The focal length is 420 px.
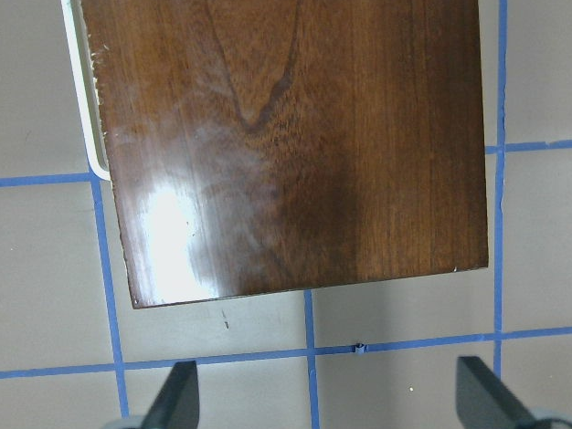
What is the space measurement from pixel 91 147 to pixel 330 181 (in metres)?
0.193

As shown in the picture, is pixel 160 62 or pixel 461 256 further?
pixel 461 256

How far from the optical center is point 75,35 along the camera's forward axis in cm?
32.5

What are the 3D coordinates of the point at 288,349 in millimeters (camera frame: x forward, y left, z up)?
(535, -3, -171)

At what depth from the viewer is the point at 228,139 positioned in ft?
0.935

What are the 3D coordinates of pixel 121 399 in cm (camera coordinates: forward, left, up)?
(54.0, 20.8, -23.5)

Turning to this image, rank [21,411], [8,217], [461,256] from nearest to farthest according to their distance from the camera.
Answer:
[461,256] → [8,217] → [21,411]

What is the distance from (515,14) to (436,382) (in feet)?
1.510

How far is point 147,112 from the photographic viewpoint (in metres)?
0.281

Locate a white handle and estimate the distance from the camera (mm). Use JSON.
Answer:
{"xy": [89, 113], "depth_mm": 335}

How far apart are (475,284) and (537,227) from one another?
103mm

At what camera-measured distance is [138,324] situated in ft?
1.723

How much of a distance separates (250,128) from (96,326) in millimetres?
374

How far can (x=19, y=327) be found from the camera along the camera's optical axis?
52.2cm

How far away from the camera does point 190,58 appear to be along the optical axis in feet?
0.909

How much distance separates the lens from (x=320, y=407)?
54.9 centimetres

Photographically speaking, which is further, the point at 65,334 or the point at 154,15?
the point at 65,334

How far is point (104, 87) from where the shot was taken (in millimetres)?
278
